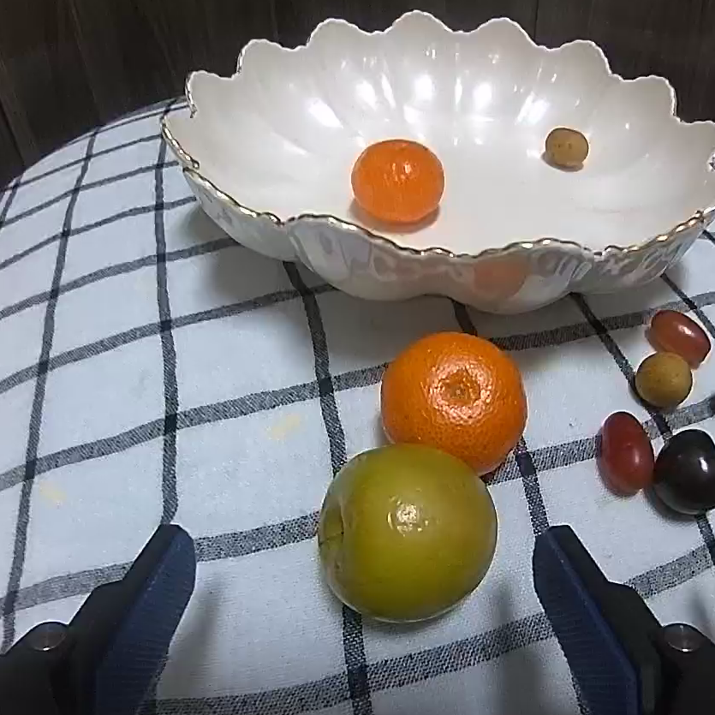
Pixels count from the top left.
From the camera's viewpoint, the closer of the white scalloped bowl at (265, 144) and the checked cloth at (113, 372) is the checked cloth.
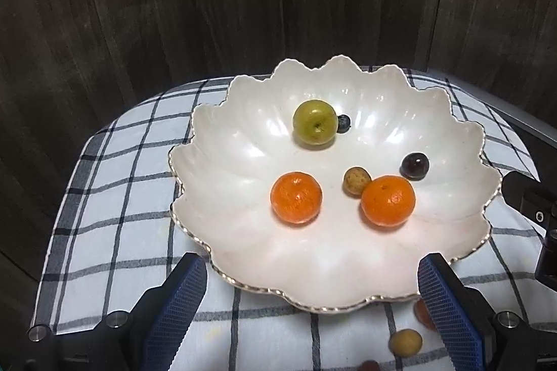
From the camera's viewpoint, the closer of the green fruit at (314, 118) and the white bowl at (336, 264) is the white bowl.
